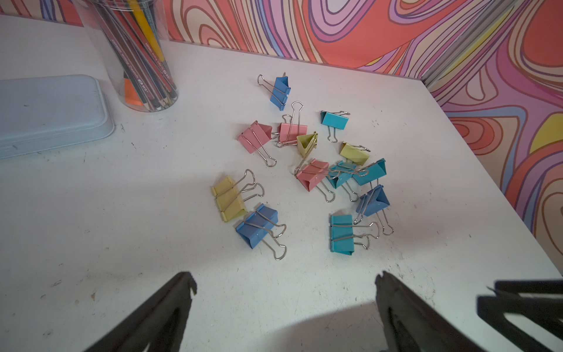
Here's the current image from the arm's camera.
- How far away along the pointing direction is the pale grey lidded case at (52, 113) from the gripper fingertips (inches)?
- 7.0 inches more.
- Which way, and how far, should the hand shift sideways to be centered on the pale grey lidded case (inches)?
- 10.8 inches left, approximately.
